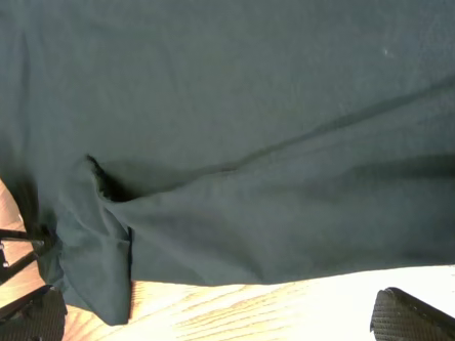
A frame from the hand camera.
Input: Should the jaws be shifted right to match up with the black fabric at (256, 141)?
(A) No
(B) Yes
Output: (B)
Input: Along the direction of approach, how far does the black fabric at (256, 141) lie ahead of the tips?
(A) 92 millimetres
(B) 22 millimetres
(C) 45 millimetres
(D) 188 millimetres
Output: (D)
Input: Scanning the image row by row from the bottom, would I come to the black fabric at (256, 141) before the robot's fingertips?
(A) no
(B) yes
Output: (A)
